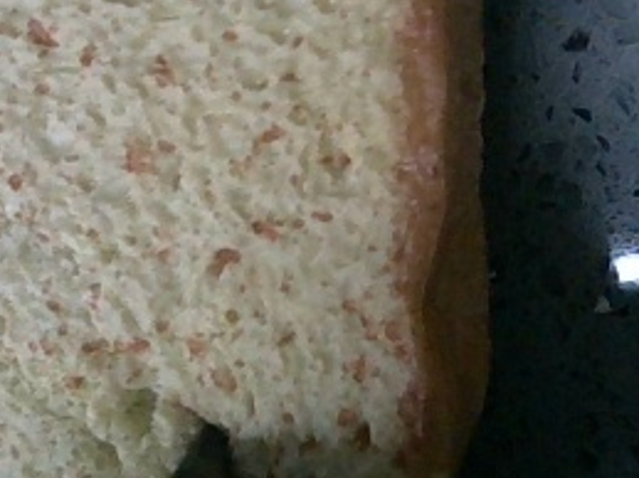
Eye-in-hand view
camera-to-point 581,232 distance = 9.3 centimeters
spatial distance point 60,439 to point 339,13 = 5.2 centimeters
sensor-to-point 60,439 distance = 10.0 centimeters
